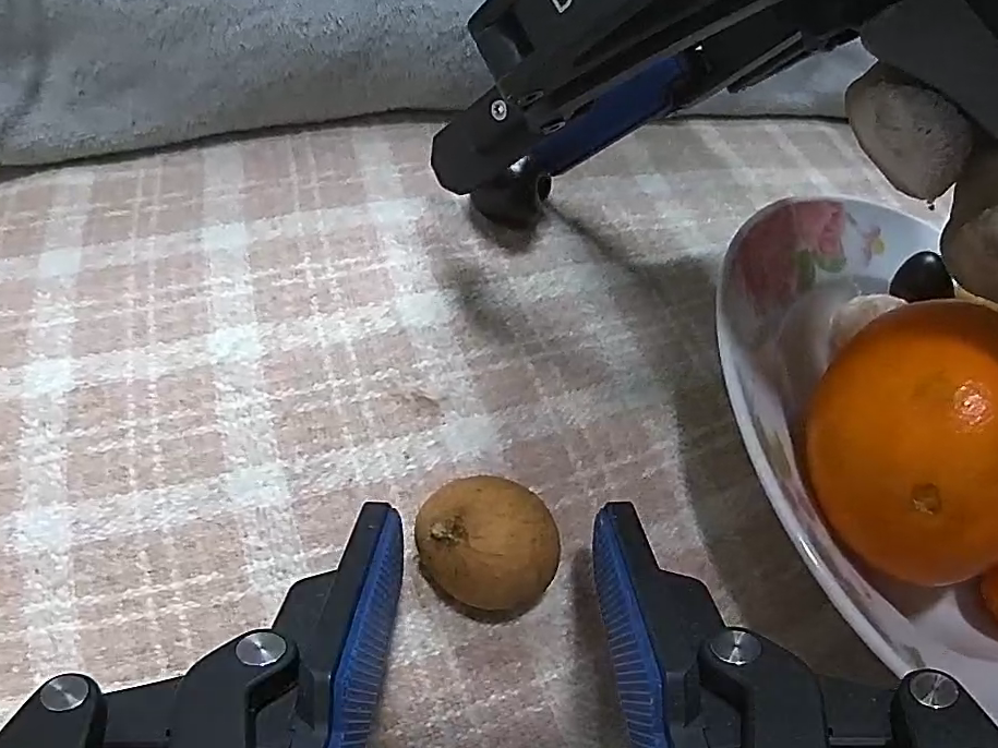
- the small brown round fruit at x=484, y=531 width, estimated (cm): 2.6
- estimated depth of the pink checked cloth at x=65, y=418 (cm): 12.8
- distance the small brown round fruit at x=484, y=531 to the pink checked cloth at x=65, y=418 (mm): 98
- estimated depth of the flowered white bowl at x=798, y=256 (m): 0.185
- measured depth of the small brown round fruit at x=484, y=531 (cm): 11.5
